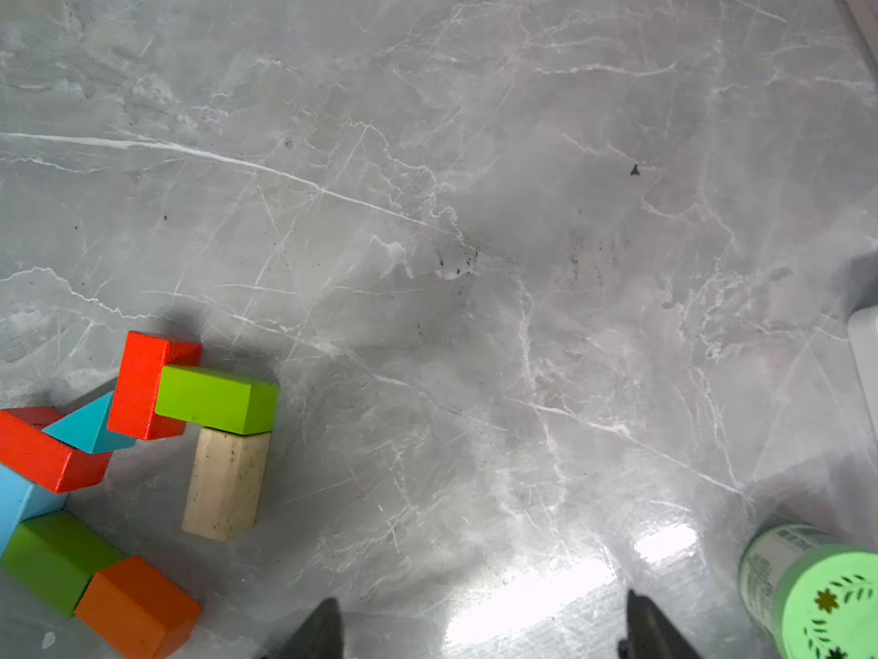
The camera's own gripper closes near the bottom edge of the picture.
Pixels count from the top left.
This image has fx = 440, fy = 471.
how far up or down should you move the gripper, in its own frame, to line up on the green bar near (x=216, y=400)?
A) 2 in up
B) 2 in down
B)

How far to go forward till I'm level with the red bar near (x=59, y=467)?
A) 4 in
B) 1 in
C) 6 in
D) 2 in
C)

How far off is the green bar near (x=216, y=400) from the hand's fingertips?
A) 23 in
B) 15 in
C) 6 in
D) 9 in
D)

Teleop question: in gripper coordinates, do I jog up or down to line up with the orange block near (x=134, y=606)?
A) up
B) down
B)

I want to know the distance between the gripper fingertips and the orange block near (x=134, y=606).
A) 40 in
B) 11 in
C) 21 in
B)

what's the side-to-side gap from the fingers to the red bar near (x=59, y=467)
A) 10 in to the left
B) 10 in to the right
A)

